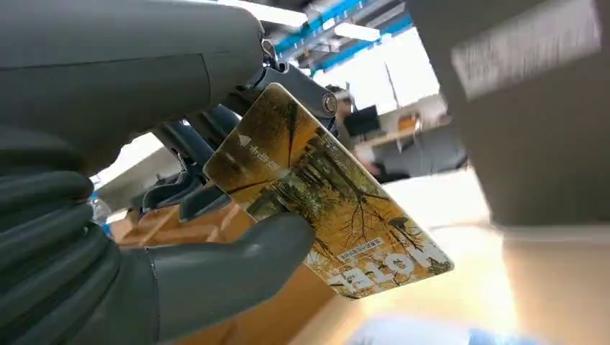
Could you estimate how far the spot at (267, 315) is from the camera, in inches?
The depth is 8.2 inches.

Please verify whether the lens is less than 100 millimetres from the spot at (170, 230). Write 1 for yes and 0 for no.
0

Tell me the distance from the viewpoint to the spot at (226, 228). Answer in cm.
Roughly 18.9 centimetres.

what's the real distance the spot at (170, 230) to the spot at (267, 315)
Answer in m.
0.112 metres or so.

